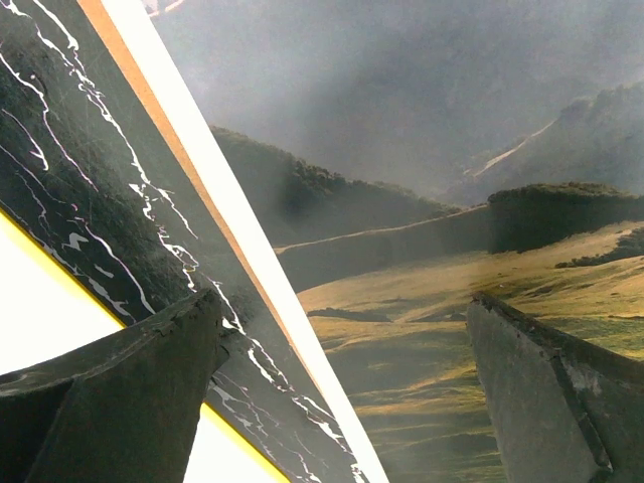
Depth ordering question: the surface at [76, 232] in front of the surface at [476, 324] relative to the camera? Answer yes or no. No.
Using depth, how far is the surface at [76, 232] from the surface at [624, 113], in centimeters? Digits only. 22.7
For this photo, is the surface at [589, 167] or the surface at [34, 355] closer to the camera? surface at [589, 167]
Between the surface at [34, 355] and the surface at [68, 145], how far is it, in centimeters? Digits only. 9.4
